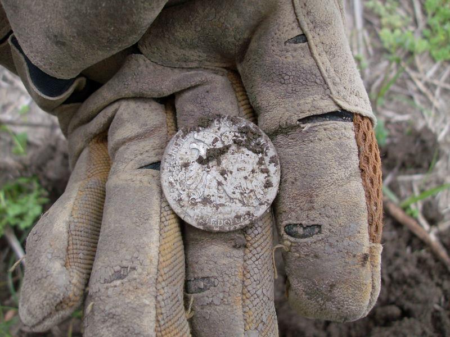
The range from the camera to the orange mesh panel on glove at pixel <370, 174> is 142 millimetres.
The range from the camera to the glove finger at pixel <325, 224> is 139 millimetres.
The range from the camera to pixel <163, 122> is 156 millimetres.
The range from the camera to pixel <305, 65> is 146 millimetres.
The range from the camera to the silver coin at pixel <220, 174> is 143 millimetres.
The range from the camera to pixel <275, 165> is 145 millimetres.
